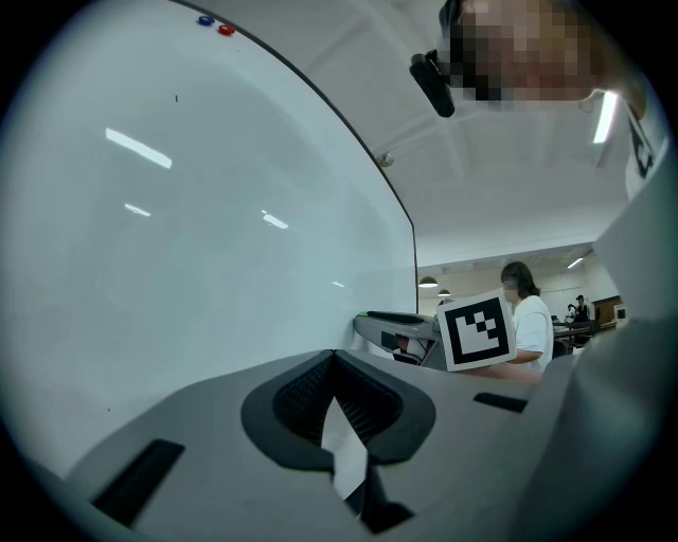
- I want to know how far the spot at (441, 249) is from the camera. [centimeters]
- About 261.4 cm
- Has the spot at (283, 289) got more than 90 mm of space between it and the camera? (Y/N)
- Y
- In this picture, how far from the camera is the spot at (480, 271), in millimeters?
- About 4343 mm
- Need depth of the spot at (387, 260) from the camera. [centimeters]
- About 37.1 cm
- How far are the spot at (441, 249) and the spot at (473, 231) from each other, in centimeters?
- About 67.8 cm
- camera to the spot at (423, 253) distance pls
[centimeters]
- About 281.3 cm
